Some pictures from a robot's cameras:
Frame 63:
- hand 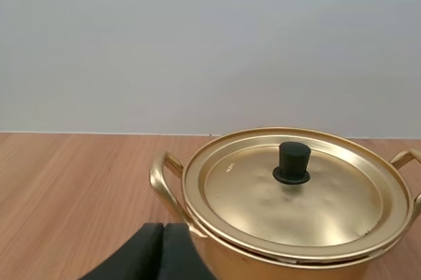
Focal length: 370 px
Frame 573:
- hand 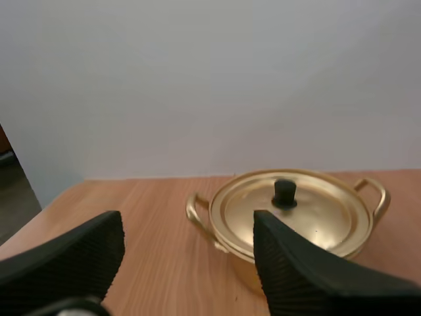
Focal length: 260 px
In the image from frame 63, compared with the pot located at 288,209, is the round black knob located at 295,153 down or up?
up
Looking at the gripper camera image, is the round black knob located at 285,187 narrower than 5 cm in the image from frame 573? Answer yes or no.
yes
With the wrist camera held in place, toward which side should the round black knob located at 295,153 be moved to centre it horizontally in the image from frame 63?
left
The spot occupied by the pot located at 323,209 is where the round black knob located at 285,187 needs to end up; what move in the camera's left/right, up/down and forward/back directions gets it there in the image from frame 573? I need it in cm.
3.9 cm to the right, 2.1 cm down, 0.4 cm back
